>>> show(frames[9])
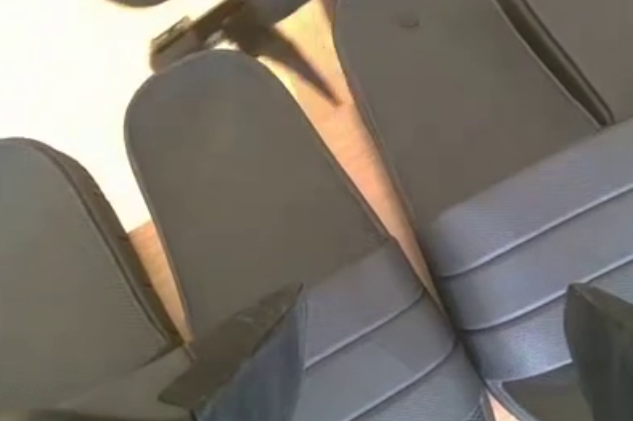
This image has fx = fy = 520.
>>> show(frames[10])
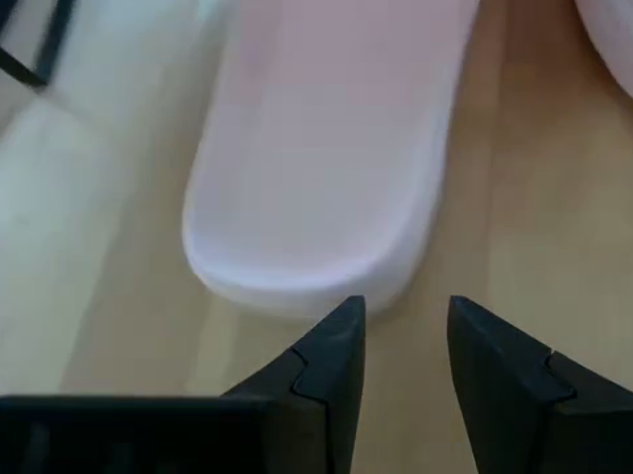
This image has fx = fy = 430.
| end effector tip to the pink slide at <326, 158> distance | 0.07 meters. |
